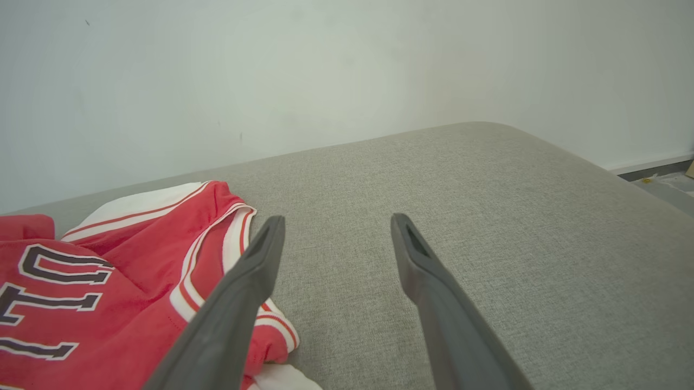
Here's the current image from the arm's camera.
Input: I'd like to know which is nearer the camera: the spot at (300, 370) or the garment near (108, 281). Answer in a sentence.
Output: The spot at (300, 370) is closer to the camera.
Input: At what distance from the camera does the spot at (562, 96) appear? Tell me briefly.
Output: Maybe 60.0 centimeters.
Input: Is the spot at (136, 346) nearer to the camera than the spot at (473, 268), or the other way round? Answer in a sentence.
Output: The spot at (136, 346) is in front.
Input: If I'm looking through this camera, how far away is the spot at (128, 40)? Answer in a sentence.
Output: The depth is 44.8 centimeters.
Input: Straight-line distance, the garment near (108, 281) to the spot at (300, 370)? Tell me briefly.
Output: Approximately 15.6 centimeters.
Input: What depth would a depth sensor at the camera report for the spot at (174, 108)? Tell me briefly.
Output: Looks like 51.5 centimeters.
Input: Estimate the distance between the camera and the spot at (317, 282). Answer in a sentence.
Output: Its depth is about 19.3 centimeters.
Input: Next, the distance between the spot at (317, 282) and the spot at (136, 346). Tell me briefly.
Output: Estimated: 11.1 centimeters.
